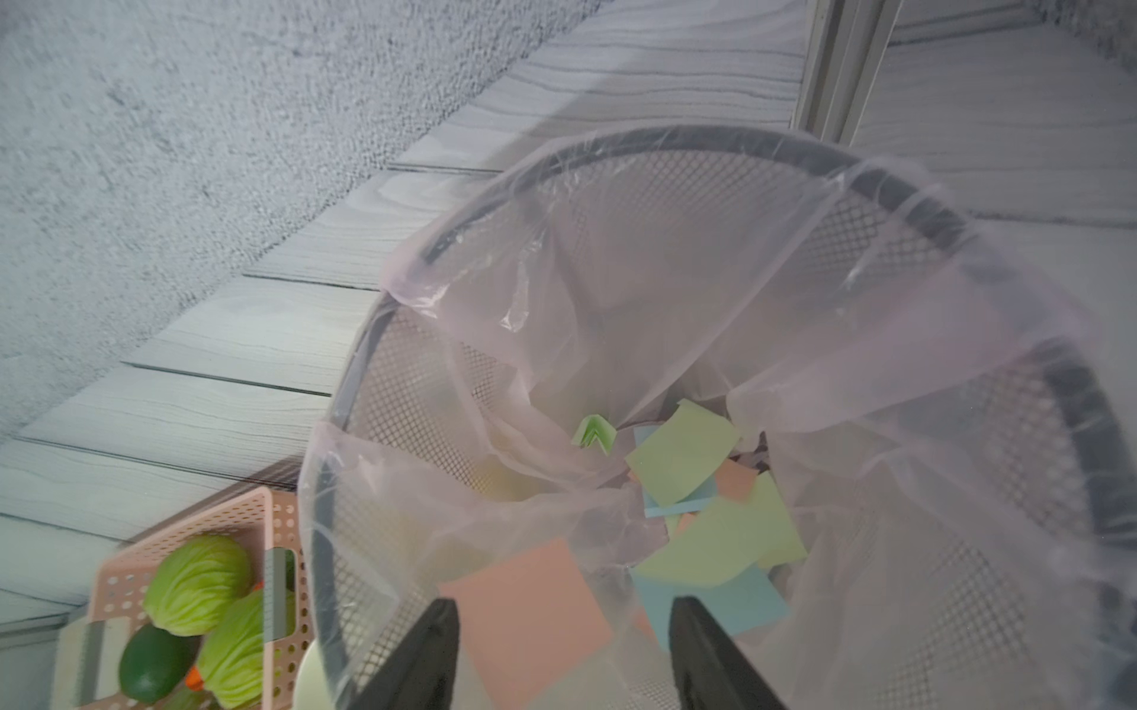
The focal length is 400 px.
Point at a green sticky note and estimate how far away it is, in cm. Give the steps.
Position in the image: (681, 454)
Edge pixels: (645, 489), (718, 416)
Span in the image = √((718 - 645)² + (489 - 416)²) = 103 px
Real span ≈ 7.3 cm
Depth = focal length × real span / span in the image = 400 × 7.3 / 103 = 28.3 cm
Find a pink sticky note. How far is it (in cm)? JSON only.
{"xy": [535, 625], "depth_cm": 18.7}
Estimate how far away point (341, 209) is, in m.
0.283
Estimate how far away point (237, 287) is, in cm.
29.7
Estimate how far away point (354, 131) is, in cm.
24.3
